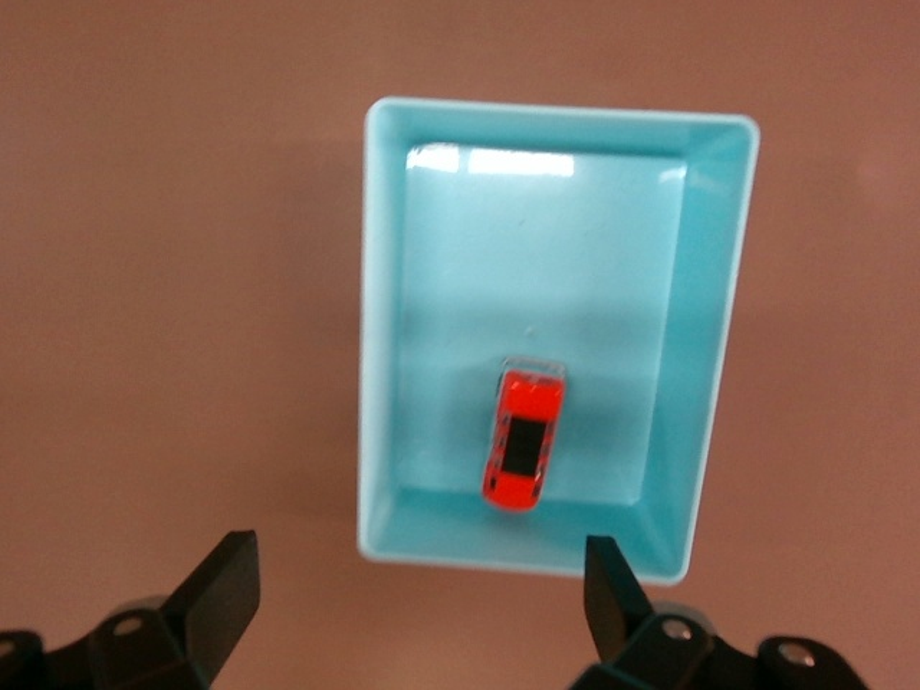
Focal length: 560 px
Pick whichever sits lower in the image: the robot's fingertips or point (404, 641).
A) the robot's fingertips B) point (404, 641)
B)
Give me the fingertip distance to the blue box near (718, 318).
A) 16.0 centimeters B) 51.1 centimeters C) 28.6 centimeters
C)
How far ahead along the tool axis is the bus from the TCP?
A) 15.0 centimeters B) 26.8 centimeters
B)
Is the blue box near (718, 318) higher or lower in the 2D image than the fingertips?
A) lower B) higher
B)
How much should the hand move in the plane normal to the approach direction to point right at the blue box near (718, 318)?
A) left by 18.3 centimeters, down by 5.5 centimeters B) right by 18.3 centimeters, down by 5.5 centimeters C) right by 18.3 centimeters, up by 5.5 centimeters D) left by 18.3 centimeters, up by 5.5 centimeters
C)
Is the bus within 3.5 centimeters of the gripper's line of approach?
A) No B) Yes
A)
